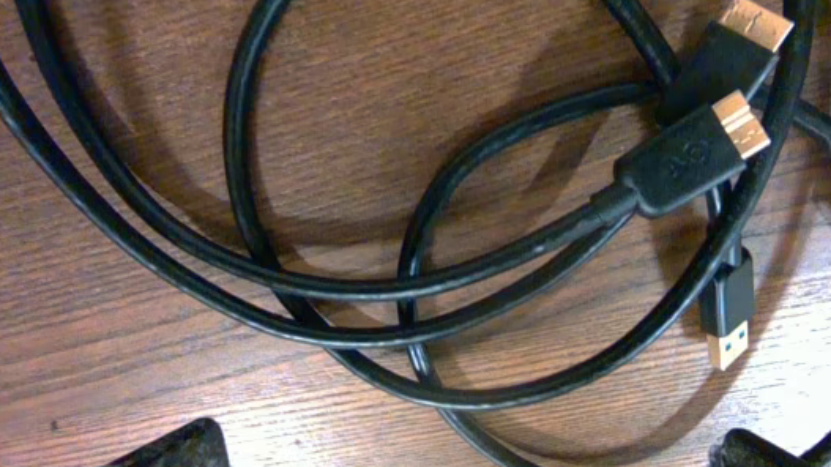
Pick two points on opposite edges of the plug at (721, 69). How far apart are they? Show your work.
Physical size ~ 1.4 cm
Edges: (694, 52), (754, 90)
Size in the image = sqrt((754 - 694)**2 + (90 - 52)**2) = 71 px
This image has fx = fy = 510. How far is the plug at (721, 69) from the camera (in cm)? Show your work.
Distance = focal length * physical size / size in the image = 510 * 1.4 / 71 = 10.1 cm
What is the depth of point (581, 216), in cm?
10.8
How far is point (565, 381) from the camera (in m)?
0.13
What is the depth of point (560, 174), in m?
0.13
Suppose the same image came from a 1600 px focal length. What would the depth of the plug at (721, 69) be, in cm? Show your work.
Distance = focal length * physical size / size in the image = 1600 * 1.4 / 71 = 31.5 cm
